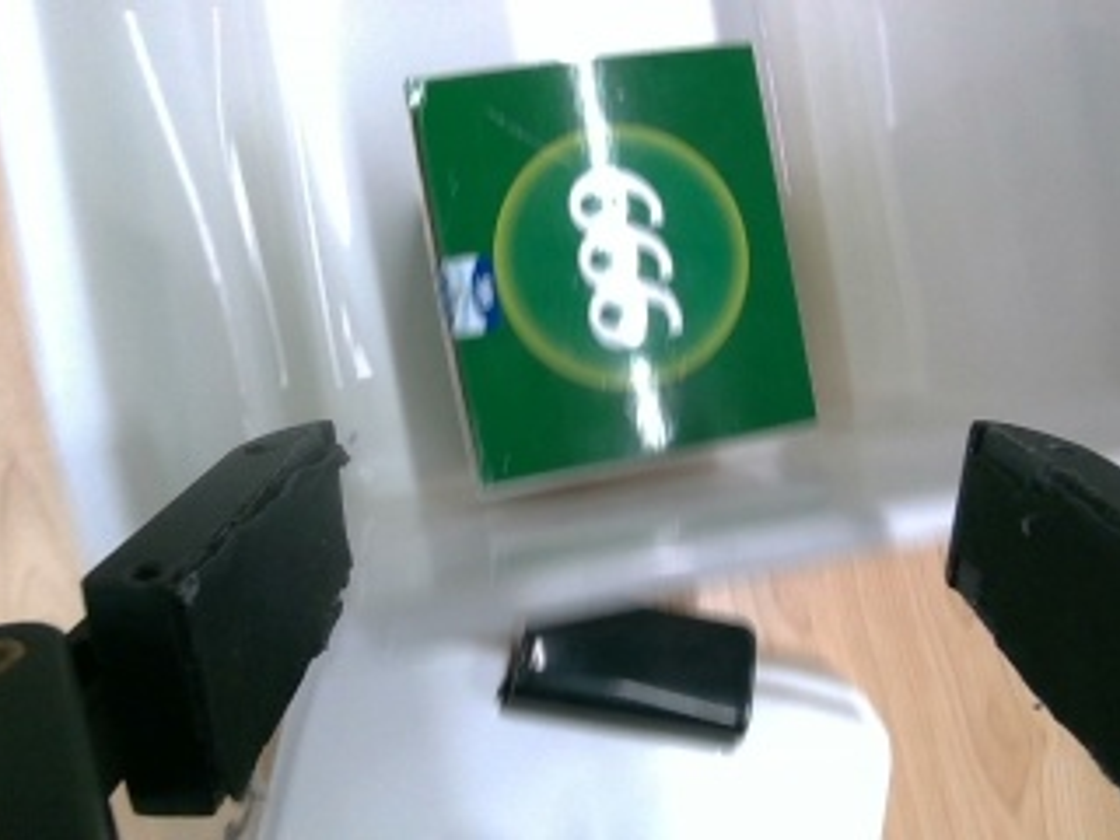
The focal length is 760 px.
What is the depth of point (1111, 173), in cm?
26.5
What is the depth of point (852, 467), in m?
0.252
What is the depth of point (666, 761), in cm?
24.3
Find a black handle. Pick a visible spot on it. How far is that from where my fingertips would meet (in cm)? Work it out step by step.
Where the fingertips would meet: at (646, 477), depth ~ 11.2 cm
Black handle: at (628, 673), depth ~ 20.7 cm
Ahead = object depth - fingertip depth = 20.7 - 11.2 = 9.5 cm
Right of the fingertips ~ 0.3 cm
Down from the fingertips ~ 6.1 cm
Distance = sqrt(ahead**2 + right**2 + down**2) = sqrt(9.5**2 + 0.3**2 + 6.1**2) = 11.3 cm
